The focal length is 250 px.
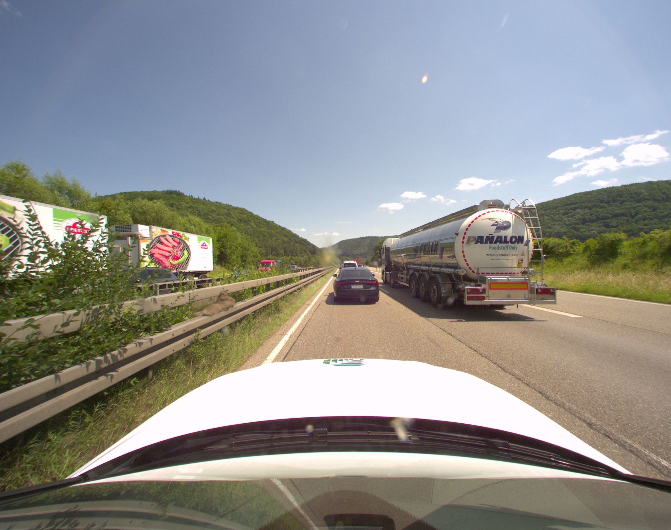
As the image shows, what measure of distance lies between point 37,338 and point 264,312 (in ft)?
17.7

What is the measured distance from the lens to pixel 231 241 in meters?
56.8

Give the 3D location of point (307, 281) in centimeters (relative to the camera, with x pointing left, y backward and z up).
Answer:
(196, -1483, -106)

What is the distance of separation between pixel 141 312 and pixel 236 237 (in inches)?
2471

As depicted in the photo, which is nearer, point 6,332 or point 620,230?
point 6,332

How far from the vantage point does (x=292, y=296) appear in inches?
382

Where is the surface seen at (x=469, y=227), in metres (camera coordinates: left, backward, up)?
(-3.70, -7.19, 1.03)

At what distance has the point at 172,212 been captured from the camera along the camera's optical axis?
34587 millimetres

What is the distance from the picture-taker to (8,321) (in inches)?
73.6

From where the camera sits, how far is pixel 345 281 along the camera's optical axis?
370 inches

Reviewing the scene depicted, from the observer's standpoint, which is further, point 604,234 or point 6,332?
point 604,234

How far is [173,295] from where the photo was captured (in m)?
3.51

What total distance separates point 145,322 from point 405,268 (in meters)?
15.0

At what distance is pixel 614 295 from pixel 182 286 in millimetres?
18079

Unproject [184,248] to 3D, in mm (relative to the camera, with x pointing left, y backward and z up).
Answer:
(10480, -16886, 991)

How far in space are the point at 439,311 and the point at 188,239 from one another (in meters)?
16.9

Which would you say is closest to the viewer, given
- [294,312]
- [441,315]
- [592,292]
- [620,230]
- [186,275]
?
[186,275]

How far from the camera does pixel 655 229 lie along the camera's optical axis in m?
23.7

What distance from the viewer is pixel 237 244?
2276 inches

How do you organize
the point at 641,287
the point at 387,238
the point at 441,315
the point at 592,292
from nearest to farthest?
the point at 441,315
the point at 641,287
the point at 592,292
the point at 387,238

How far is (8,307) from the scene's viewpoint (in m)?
1.66

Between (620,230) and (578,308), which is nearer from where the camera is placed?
(578,308)

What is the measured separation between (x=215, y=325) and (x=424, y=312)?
19.6 feet
